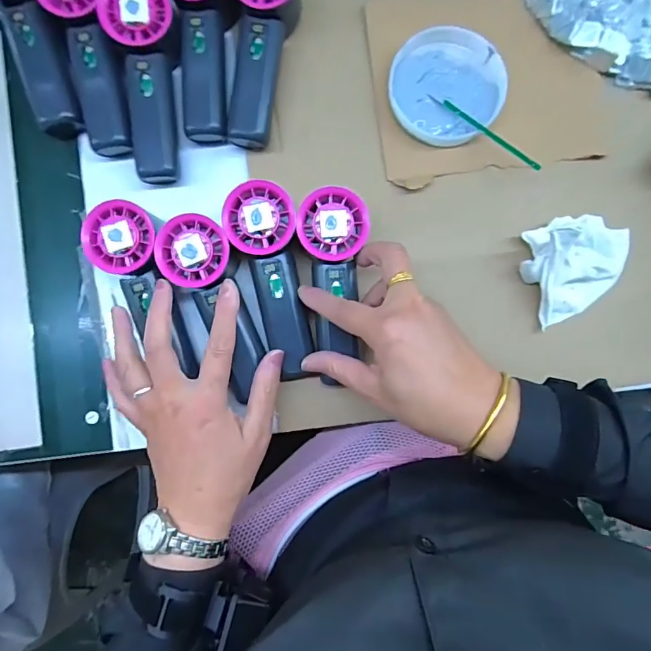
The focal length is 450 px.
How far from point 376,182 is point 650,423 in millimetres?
277

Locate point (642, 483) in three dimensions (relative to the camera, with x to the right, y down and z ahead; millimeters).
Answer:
(188, 94, 265)

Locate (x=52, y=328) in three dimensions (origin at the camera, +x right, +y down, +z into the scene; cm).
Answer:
(-24.0, 0.3, 39.3)

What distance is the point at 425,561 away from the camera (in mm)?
228

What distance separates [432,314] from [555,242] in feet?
0.459

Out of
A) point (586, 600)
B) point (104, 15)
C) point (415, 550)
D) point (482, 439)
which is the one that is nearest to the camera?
point (586, 600)

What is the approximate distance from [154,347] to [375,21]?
1.154ft

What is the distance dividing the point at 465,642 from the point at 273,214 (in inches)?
11.38

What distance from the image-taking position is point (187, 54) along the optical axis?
378mm

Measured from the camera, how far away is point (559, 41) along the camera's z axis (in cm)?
40.6

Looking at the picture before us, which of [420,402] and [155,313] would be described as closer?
[420,402]

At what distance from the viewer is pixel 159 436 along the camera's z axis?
33.7cm

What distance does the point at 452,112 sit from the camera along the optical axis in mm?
397

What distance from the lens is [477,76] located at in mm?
405

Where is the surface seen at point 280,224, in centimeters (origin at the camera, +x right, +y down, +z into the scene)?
(-3.6, -8.0, 35.6)

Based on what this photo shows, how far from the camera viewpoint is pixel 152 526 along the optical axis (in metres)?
0.318

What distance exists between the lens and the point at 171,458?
0.330 meters

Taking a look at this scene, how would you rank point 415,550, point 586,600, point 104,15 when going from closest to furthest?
1. point 586,600
2. point 415,550
3. point 104,15

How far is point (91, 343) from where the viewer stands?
1.284 ft

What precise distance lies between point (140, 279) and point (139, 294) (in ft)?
0.039

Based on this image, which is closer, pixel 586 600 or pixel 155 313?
pixel 586 600

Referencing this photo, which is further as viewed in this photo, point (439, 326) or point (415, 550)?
point (439, 326)
